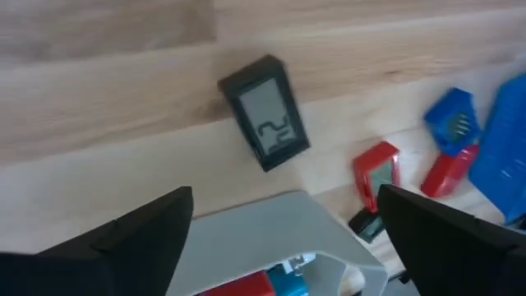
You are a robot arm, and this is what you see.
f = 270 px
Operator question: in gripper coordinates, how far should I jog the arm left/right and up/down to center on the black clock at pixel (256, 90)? Left 1.4 cm and up 3.7 cm
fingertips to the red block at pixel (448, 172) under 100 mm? No
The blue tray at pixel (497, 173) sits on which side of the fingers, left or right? Right
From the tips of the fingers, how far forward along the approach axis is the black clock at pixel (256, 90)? Approximately 5.1 cm
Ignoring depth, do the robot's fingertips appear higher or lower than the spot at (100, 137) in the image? Lower
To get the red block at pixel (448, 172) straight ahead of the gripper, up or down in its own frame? Down
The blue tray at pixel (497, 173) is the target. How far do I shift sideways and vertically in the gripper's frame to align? Right 23.6 cm and down 6.3 cm
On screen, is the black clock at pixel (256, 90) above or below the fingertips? Above
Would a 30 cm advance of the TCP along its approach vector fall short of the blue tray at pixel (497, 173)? No
